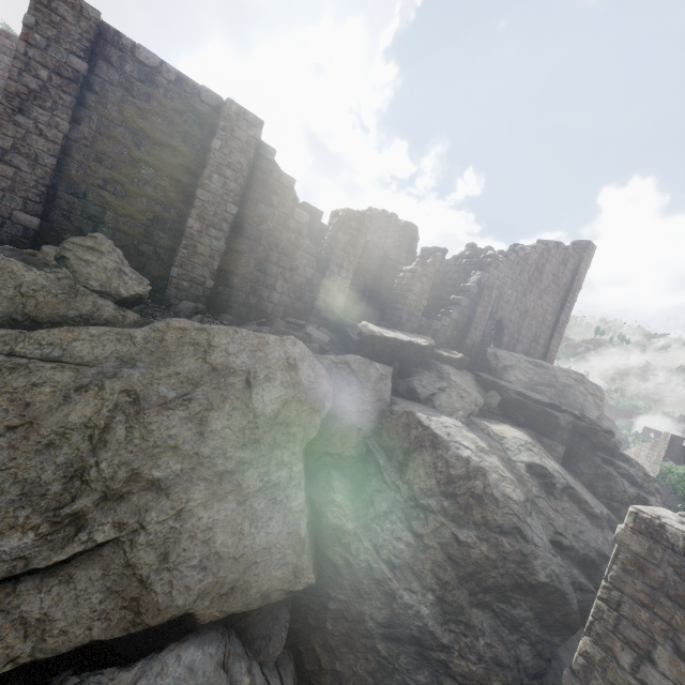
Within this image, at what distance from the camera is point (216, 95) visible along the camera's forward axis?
11000 mm

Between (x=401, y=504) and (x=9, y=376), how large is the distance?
873 centimetres

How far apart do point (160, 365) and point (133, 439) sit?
1641 mm

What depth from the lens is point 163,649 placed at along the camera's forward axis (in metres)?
6.32

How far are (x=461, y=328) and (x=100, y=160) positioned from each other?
693 inches

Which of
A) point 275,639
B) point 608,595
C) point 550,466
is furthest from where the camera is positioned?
point 550,466

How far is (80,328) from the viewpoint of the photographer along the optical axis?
24.0ft

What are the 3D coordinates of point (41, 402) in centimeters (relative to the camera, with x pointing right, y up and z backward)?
(-576, -116, -655)

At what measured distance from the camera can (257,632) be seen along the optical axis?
7516mm

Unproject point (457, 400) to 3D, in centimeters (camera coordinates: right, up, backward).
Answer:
(395, -200, -1177)

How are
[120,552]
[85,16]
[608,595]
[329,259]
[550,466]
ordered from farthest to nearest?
[329,259]
[550,466]
[85,16]
[120,552]
[608,595]

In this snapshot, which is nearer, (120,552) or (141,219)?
(120,552)

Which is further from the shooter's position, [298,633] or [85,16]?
[85,16]

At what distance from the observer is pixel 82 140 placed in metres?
9.61

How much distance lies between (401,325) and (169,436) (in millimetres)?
11984

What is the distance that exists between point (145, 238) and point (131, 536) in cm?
849

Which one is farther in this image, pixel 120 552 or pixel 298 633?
pixel 298 633

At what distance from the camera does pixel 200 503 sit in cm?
703

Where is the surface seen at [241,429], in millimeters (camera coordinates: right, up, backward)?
(-2321, -2002, -7859)

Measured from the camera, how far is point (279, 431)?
326 inches

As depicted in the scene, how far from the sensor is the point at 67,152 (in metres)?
9.48

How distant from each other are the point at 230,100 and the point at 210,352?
27.9 feet

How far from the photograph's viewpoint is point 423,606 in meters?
7.36
